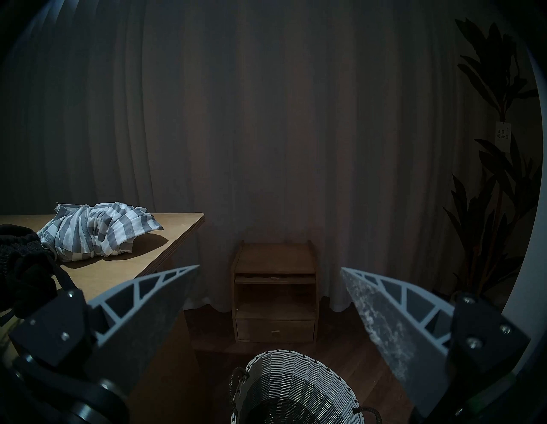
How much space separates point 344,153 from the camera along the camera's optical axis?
37.63 inches

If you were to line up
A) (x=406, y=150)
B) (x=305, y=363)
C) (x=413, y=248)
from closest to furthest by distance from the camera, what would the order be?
(x=305, y=363), (x=406, y=150), (x=413, y=248)

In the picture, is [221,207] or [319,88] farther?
[221,207]

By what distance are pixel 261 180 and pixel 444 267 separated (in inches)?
48.47

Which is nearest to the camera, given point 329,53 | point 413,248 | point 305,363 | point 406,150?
point 305,363

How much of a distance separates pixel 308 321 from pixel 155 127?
47.00 inches

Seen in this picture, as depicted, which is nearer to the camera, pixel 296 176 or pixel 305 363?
pixel 305 363

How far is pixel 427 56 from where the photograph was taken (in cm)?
79.0

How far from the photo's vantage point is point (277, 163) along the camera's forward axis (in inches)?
41.01

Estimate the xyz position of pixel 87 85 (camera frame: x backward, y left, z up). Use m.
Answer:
(-0.880, 0.977, 0.665)

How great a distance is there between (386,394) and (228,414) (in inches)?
24.82

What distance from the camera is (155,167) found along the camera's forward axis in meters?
1.016

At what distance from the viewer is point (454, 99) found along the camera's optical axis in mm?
849

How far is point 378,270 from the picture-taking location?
111.2cm

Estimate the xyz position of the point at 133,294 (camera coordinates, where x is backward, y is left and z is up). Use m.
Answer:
(-0.073, 0.053, -0.032)

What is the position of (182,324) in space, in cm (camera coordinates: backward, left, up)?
(-53.0, 24.0, -31.1)

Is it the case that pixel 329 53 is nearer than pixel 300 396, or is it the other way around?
pixel 300 396

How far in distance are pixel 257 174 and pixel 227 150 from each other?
0.190m

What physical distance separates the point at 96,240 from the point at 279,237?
938mm

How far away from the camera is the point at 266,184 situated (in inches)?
42.35

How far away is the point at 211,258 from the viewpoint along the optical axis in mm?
1159

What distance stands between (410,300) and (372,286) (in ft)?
0.050

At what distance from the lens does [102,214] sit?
12.15 inches
